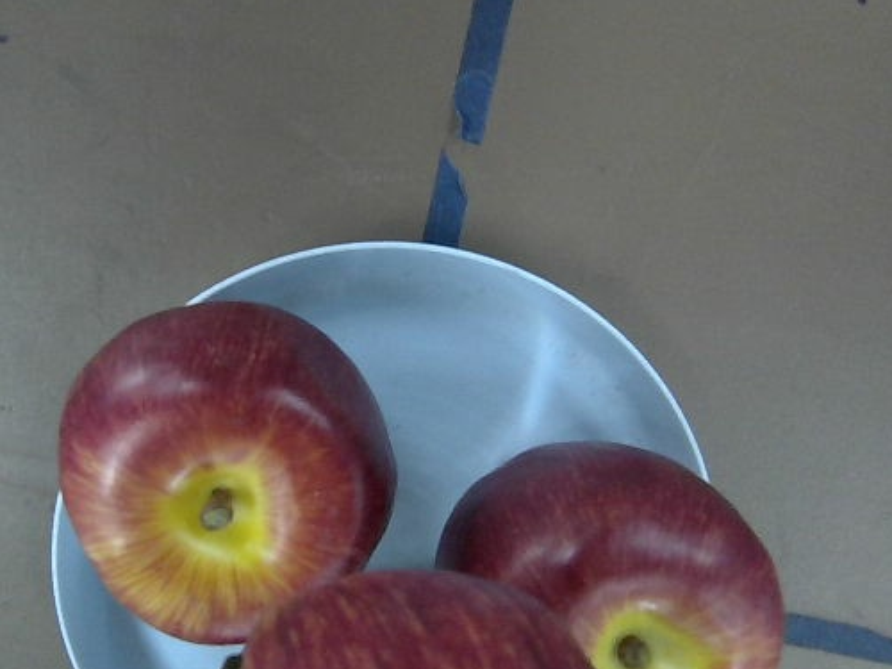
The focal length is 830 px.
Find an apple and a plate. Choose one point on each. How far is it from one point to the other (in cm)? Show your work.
Apple: pixel (227, 466), depth ~ 17.0 cm
Plate: pixel (486, 364), depth ~ 22.7 cm
Difference across the image ~ 6.7 cm
Depth difference = 22.7 - 17.0 = 5.7 cm
Straight-line distance = sqrt(difference across the image**2 + depth difference**2) = sqrt(6.7**2 + 5.7**2) = 8.8 cm
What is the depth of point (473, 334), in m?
0.22
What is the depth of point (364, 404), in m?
0.18
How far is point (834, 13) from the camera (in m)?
0.21
